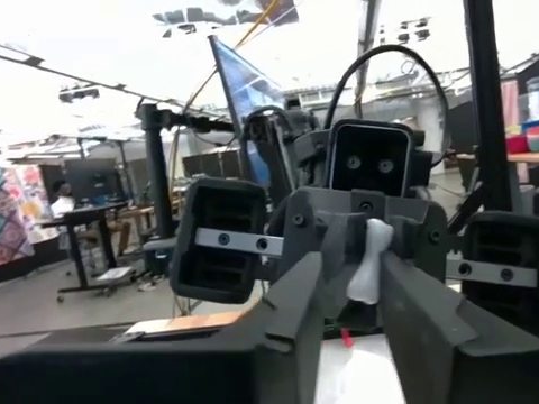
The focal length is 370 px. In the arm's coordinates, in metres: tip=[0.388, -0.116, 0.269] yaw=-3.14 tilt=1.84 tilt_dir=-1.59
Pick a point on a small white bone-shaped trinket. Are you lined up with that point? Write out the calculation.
Small white bone-shaped trinket: at (371, 260)
Spot straight below the gripper: (352, 268)
Gap right in the picture ≈ 0.006 m
Gap up in the picture ≈ -0.001 m
Picture right, in the arm's axes = (cos(yaw), sin(yaw)) = (cos(-3.14), sin(-3.14)) = (-1.000, -0.002)
Picture up, in the arm's axes = (-sin(yaw), cos(yaw)) = (0.002, -1.000)
Move = gap right × picture right + gap up × picture up = 0.006 × (-1.000, -0.002) + (-0.001) × (0.002, -1.000) = (-0.006, 0.001) m
Goal = tip + move = (0.388, -0.116) + (-0.006, 0.001) = (0.382, -0.115) m
Distance to move = √((-0.006)² + 0.001²) = 0.006 m
Lined up (within 0.02 m)? 0.006 < 0.02, so yes
